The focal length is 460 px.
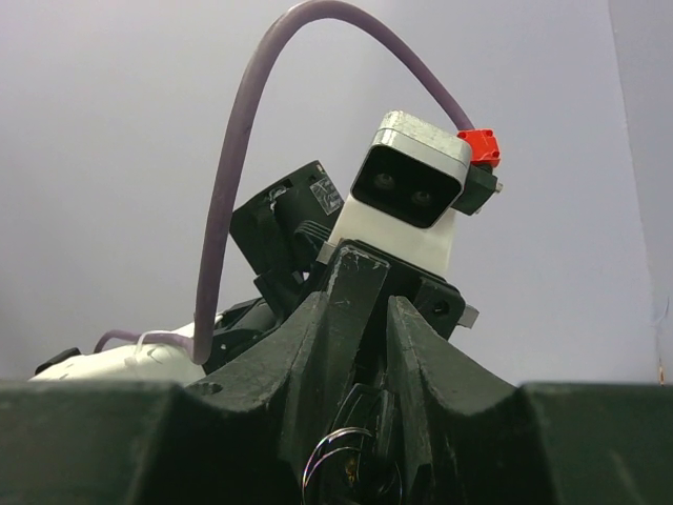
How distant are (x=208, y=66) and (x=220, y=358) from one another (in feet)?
1.480

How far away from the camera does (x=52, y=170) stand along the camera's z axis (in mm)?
592

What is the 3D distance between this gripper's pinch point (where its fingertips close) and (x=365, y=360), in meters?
0.037

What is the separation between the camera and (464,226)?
720 mm

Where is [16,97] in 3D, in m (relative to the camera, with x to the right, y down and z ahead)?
(-0.386, -0.188, 0.572)

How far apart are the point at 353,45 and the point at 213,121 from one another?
217 millimetres

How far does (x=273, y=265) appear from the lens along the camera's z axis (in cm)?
27.7

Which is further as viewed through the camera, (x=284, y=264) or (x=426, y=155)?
(x=284, y=264)

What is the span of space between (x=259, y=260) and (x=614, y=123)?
2.364 ft

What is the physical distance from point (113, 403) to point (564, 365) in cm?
90.9

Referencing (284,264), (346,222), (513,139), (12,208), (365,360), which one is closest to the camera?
(365,360)

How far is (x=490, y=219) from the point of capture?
0.725m

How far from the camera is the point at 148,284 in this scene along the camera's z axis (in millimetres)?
642

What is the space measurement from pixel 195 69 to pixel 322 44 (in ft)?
0.563

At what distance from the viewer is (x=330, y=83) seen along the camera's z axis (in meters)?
0.634

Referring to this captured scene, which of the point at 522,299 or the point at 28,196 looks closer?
the point at 28,196

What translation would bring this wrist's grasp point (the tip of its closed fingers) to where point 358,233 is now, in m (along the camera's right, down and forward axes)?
(0.003, -0.027, 0.053)

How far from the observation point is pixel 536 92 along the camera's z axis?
2.292 ft

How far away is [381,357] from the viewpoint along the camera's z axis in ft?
0.587

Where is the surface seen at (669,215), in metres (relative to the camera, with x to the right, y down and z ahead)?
(0.530, -0.059, 0.687)

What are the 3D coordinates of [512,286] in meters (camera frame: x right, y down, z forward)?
(0.300, 0.058, 0.757)

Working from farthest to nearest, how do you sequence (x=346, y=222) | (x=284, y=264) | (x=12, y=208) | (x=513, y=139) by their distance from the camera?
(x=513, y=139)
(x=12, y=208)
(x=284, y=264)
(x=346, y=222)

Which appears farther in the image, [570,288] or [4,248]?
[570,288]

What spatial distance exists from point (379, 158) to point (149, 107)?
50.8 cm

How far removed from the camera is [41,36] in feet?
1.855

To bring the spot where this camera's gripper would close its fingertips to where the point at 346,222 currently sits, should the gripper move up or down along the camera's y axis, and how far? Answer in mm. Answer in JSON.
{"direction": "up", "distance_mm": 31}

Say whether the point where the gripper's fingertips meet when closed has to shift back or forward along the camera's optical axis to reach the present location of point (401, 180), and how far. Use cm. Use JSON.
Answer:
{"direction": "forward", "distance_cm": 4.3}
